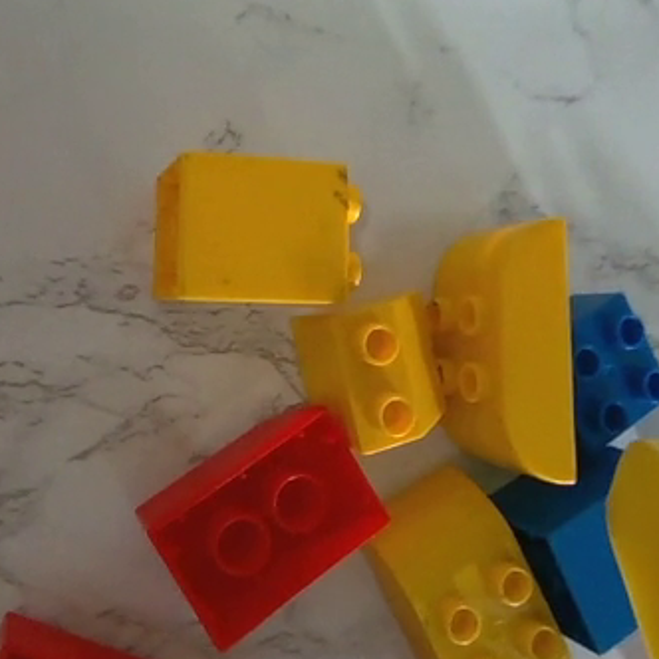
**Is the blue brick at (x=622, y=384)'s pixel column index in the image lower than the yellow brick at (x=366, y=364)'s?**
no

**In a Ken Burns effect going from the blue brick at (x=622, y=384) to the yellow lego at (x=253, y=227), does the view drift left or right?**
left

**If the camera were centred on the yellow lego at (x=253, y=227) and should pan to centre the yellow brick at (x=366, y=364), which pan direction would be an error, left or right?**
left

